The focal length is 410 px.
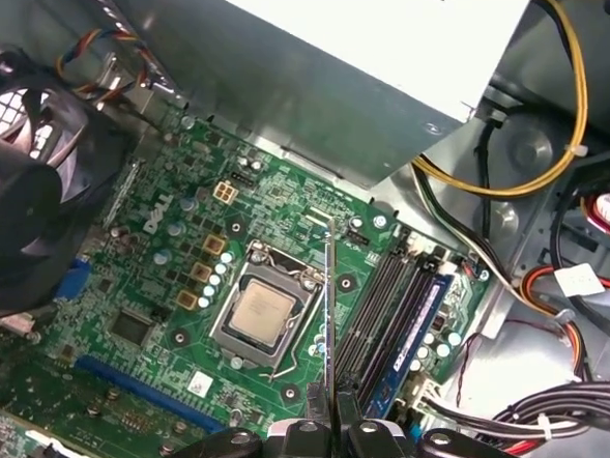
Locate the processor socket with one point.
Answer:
[260,316]

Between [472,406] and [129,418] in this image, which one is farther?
[472,406]

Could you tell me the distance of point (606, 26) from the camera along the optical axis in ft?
0.579

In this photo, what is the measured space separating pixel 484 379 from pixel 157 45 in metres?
0.271

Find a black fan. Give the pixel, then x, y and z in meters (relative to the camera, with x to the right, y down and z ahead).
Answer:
[22, 202], at (-0.102, -0.009, 0.146)

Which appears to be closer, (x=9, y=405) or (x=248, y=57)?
(x=248, y=57)

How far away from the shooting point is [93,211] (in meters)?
0.200

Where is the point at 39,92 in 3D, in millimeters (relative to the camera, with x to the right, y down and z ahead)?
(-90, -46, 140)

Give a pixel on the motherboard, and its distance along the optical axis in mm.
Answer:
(173,285), 249 mm

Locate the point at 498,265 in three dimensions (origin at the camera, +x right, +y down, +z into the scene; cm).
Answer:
(11.6, 2.2, 24.4)

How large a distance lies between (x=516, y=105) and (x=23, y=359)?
1.079 ft

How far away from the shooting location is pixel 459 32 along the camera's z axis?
0.112m

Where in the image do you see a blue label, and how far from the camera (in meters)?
[419,332], 0.224 meters

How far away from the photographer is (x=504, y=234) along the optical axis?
0.874 feet

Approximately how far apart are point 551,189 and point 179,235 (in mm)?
238

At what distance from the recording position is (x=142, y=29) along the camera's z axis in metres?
0.171

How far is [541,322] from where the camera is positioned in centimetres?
26.6

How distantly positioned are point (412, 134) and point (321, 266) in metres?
0.130

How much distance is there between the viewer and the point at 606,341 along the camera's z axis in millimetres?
217

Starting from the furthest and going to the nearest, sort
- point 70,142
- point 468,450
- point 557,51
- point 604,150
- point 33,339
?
point 604,150 → point 33,339 → point 557,51 → point 70,142 → point 468,450

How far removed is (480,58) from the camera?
112mm
